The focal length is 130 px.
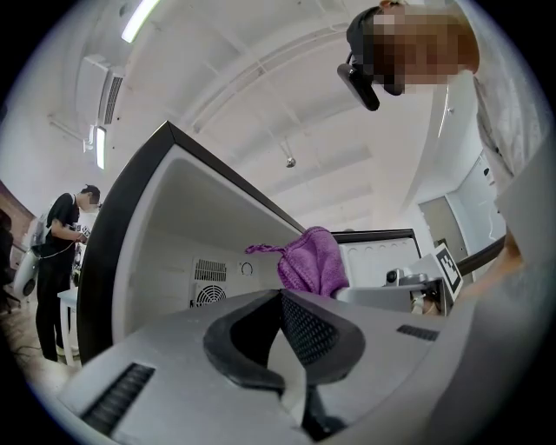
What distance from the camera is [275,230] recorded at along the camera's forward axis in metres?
0.27

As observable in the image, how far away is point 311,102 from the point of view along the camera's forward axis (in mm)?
1653

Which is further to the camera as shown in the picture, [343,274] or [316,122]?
[316,122]

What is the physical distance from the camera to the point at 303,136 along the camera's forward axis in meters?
2.18

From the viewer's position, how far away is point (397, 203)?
10.315 feet

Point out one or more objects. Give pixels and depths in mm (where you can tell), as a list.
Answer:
- cloth [311,261]: 134 mm
- person [60,252]

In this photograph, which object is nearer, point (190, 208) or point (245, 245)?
point (190, 208)

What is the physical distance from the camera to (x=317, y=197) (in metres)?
3.42

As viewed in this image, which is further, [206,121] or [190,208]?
[206,121]

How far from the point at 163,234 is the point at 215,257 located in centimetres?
14.1

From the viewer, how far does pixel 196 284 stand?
25.8cm

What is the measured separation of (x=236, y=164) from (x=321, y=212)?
8.771 ft

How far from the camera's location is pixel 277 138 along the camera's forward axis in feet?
7.36

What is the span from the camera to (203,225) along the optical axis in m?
0.22

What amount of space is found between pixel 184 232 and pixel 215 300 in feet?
0.58

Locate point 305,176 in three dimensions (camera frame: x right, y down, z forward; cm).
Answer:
(63.6, -110.2, 297.5)

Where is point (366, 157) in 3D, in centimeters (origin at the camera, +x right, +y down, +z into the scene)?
(195.5, -144.7, 243.8)

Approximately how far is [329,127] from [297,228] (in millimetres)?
2582
